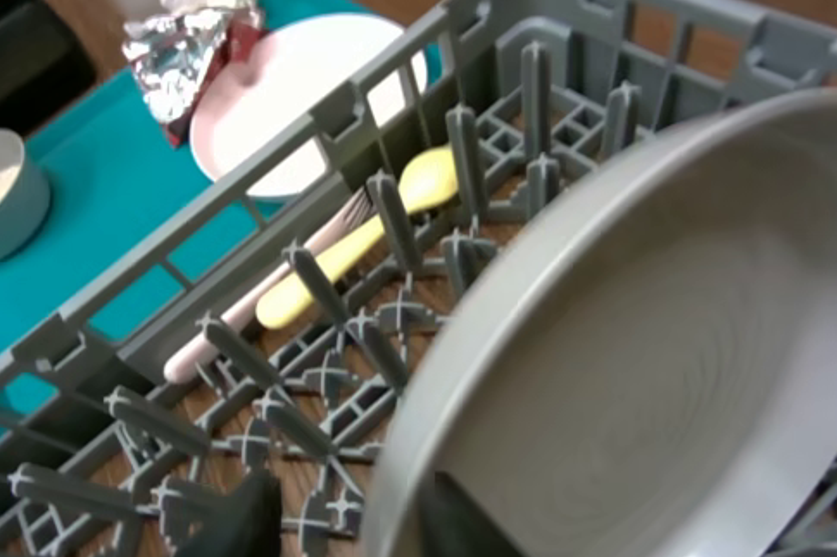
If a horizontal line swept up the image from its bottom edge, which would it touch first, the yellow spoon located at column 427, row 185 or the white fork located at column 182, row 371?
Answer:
the white fork
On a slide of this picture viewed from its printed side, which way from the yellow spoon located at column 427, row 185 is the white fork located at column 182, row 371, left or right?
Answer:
left
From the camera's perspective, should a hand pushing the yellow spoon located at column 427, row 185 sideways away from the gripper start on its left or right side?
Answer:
left
